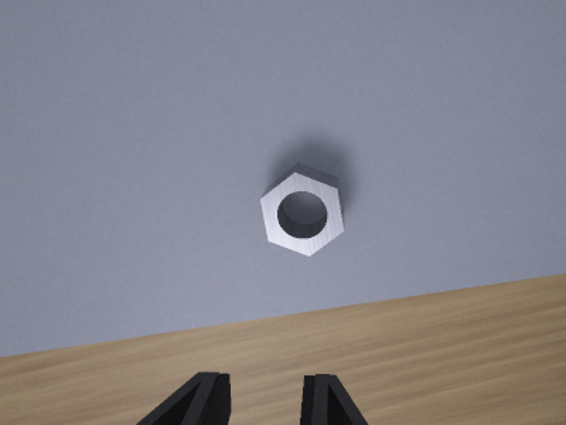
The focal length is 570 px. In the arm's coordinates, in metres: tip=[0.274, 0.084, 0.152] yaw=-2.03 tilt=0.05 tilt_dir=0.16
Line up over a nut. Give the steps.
Nut: pixel (297, 231)
Spot straight below the gripper: (315, 183)
Offset right in the picture ≈ -0.005 m
Offset up in the picture ≈ -0.015 m
Picture right, in the arm's axes = (cos(yaw), sin(yaw)) = (cos(-2.03), sin(-2.03)) = (-0.443, -0.896)
Picture up, in the arm's axes = (-sin(yaw), cos(yaw)) = (0.896, -0.443)
Move = offset right * picture right + offset up * picture up = -0.005 * (-0.443, -0.896) + (-0.015) * (0.896, -0.443) = (-0.011, 0.011) m
New position = tip + move = (0.274, 0.084) + (-0.011, 0.011) = (0.263, 0.095) m
Distance to move = sqrt((-0.011)^2 + 0.011^2) = 0.016 m
Lined up to begin with (within 0.02 m)? 0.016 < 0.02, so yes
